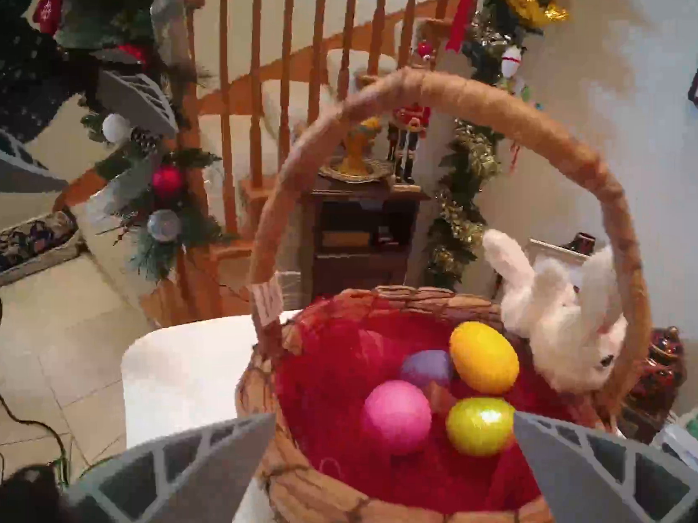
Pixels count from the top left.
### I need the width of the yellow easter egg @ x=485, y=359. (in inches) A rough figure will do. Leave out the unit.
2

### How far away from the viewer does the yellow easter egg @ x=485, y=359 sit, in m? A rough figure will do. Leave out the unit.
0.26

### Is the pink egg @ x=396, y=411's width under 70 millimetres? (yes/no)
Yes

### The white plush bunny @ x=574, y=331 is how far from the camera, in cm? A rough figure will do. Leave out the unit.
25

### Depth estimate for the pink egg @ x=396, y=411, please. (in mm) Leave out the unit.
216

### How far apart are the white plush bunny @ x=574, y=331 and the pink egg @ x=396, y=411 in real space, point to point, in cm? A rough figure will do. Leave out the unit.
12

